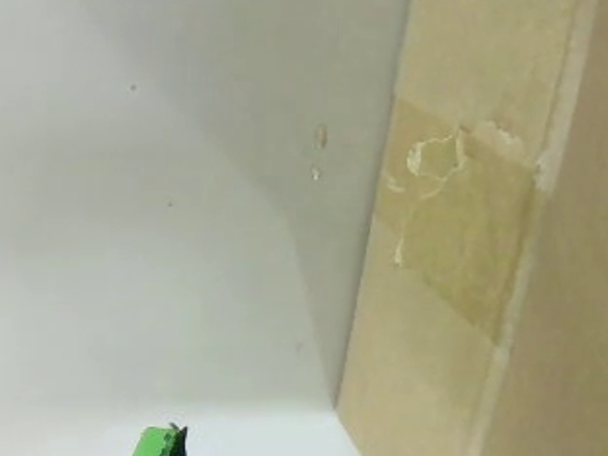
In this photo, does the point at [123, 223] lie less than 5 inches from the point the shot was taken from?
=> nope
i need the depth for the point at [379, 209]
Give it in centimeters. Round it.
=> 27
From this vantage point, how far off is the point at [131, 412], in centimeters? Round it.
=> 28
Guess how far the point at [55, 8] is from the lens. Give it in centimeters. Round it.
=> 22
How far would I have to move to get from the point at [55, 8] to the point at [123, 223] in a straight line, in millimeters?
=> 81
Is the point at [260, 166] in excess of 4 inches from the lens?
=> yep
